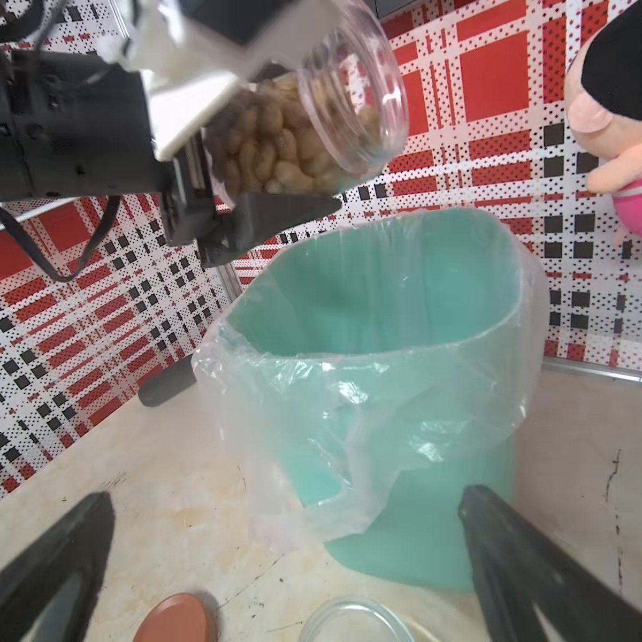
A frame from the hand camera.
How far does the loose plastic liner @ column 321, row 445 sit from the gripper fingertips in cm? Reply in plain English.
From the end effector fingertips to the loose plastic liner it is 13.2 cm.
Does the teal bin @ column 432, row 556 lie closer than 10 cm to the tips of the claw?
No
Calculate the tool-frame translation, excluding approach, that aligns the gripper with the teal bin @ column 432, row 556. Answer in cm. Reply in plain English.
In the gripper's own frame, pointing the fingers straight at the teal bin @ column 432, row 556 calls for a shift of 11.5 cm right and 19.4 cm down.
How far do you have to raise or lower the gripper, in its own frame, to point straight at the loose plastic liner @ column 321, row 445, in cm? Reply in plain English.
In the gripper's own frame, the vertical correction needed to align with the loose plastic liner @ column 321, row 445 is 7.9 cm down.
